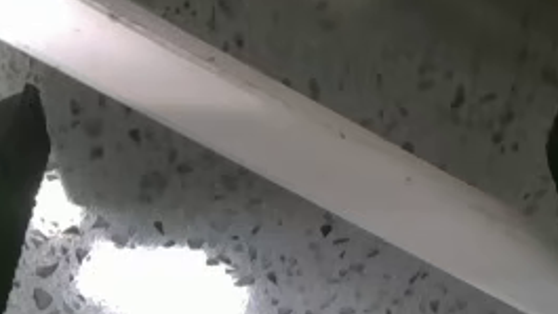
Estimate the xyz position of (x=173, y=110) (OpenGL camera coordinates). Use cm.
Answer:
(-1.6, 0.7, -10.2)

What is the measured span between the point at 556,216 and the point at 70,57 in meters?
0.10

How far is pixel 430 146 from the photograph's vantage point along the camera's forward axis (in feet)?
0.47

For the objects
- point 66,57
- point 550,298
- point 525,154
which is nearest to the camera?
point 66,57

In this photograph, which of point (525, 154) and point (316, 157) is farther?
point (525, 154)

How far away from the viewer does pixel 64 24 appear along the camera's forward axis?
0.318 ft

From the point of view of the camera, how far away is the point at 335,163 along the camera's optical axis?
10.8cm

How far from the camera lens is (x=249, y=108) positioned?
4.06 inches

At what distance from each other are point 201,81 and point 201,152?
4.0 centimetres

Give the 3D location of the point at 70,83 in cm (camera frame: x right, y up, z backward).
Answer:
(-4.2, 1.5, -13.4)

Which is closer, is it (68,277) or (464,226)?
(464,226)

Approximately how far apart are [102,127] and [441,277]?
78mm

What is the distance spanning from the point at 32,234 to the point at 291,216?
55mm

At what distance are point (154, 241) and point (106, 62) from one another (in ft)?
0.18

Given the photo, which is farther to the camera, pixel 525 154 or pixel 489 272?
pixel 525 154

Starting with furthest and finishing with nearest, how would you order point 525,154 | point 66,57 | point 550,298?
1. point 525,154
2. point 550,298
3. point 66,57

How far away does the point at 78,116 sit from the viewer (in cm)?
13.6

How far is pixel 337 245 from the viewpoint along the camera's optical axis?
0.15 m

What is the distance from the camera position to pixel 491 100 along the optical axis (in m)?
0.14

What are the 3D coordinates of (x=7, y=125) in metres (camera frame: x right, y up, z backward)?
(-0.044, 0.005, -0.107)

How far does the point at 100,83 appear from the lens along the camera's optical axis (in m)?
0.10

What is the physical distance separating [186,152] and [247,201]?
16 millimetres

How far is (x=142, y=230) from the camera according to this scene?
5.62 inches
